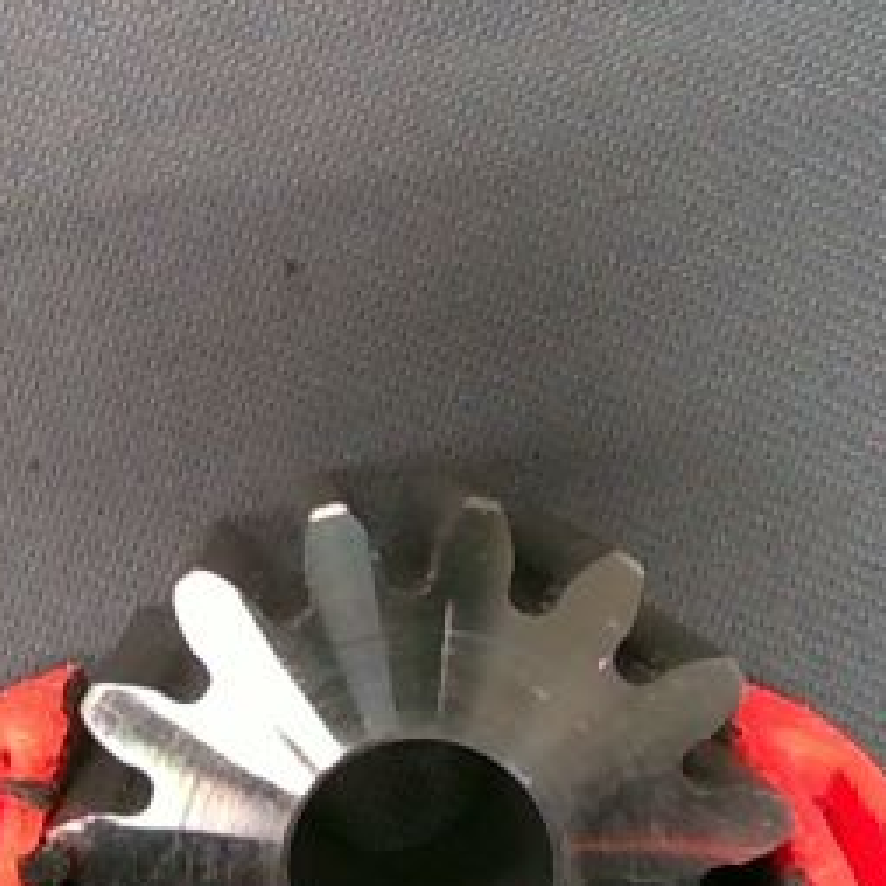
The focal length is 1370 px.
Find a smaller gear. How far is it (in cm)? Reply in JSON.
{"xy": [418, 880], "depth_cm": 8.0}
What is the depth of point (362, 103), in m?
0.104
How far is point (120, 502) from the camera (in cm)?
10.5
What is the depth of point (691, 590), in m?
0.104
